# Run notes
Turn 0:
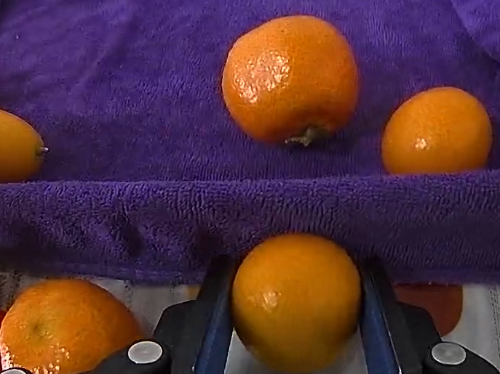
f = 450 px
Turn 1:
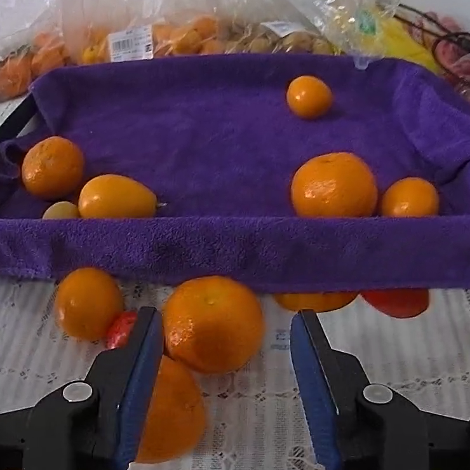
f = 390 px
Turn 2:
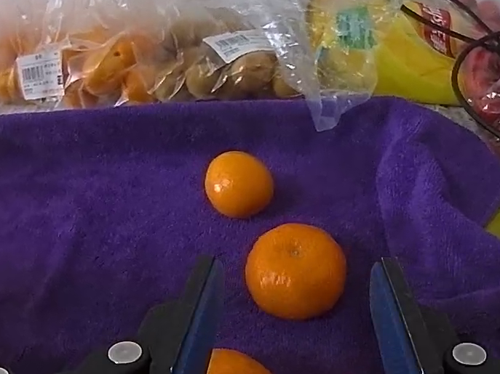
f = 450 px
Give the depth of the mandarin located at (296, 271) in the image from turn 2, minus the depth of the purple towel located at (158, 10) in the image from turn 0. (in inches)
-1.9 inches.
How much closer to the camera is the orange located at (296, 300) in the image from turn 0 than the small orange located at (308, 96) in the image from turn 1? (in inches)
7.1 inches.
